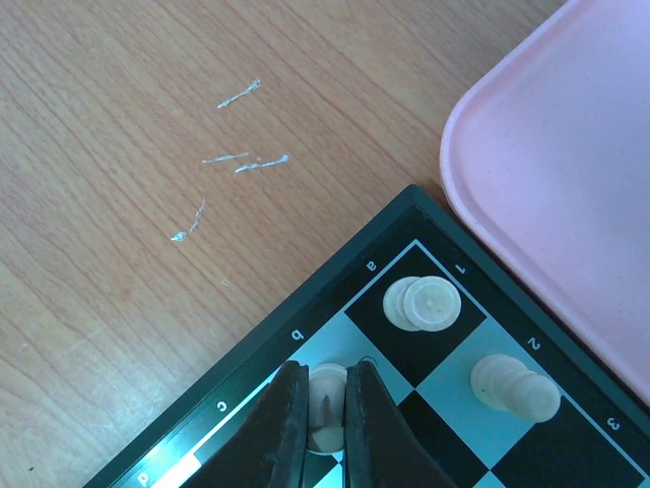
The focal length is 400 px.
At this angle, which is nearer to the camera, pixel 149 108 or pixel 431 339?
pixel 431 339

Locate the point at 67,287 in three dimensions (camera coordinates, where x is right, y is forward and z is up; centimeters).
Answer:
(-9.6, 14.6, -1.6)

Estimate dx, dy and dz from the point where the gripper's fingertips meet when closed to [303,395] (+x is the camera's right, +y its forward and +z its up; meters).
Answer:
(-0.005, -0.017, 0.004)

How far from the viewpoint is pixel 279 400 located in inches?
2.79

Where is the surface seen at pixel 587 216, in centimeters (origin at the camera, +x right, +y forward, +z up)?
(9.3, 14.0, 1.0)

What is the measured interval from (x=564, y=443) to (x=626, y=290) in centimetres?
5.8

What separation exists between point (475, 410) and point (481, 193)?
2.87 inches

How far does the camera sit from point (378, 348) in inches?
4.83

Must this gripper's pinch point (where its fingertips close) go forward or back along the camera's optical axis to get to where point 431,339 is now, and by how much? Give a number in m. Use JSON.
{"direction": "forward", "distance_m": 0.027}

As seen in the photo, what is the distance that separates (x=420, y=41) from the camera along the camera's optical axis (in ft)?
0.51

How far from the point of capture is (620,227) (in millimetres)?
139

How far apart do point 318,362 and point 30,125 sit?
0.14m

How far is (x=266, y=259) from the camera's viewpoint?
0.14 metres

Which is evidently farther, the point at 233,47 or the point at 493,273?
the point at 233,47

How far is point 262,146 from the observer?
15.1 cm

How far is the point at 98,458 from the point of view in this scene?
138mm

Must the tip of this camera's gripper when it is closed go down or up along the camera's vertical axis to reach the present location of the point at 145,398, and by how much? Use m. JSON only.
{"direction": "down", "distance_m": 0.021}

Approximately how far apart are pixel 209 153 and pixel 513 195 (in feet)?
0.37

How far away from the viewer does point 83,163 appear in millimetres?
153

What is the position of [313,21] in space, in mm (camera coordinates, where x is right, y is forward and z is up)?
(-5, 157, 88)

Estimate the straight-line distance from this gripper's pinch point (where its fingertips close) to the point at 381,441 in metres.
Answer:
0.04

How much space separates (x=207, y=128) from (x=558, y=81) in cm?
13.3

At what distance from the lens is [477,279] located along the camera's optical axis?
125 millimetres

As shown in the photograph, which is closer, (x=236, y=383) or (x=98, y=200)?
(x=236, y=383)

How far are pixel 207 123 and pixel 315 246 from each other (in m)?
0.06
